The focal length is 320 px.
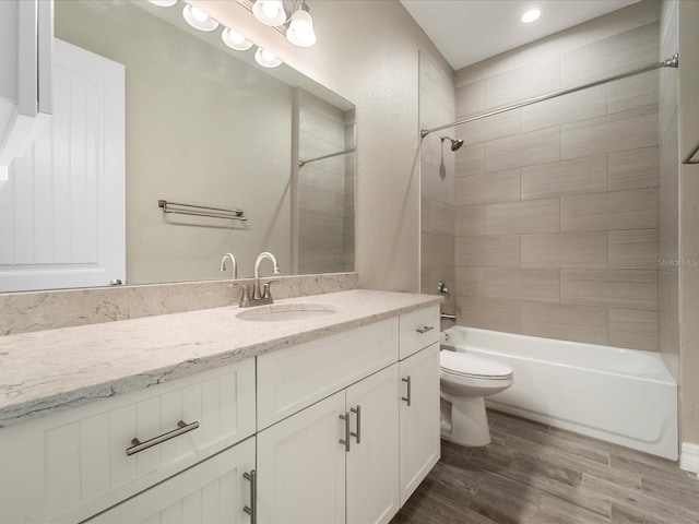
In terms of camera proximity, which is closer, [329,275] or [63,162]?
[63,162]

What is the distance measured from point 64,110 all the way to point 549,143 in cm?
299

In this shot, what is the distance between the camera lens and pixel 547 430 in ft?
6.55

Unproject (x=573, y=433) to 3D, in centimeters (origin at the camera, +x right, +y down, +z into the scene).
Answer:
(138, 106, 196)

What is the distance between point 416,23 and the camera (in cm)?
239

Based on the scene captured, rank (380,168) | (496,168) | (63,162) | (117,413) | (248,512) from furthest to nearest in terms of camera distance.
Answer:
(496,168) → (380,168) → (63,162) → (248,512) → (117,413)

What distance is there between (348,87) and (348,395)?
161cm

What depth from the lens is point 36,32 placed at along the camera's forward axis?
0.43 meters

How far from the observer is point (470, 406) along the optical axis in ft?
6.08

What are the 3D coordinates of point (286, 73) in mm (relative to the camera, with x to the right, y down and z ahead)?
(-287, -862, 1457)

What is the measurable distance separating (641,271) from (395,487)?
2.26 metres

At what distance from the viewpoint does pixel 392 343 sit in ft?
3.92

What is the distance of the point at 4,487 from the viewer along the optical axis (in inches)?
16.3

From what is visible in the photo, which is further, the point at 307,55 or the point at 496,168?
the point at 496,168

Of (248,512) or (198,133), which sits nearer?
(248,512)

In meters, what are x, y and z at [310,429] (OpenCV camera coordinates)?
(-0.11, 0.46, 0.87)

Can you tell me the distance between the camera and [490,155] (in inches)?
112

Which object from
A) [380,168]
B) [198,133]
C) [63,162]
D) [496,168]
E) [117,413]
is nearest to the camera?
[117,413]

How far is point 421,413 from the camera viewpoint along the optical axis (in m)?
1.38

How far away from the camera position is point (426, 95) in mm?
2539

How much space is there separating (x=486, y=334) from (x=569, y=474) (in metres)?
1.27

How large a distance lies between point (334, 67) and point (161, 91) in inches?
38.1

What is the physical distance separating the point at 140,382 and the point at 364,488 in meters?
0.87
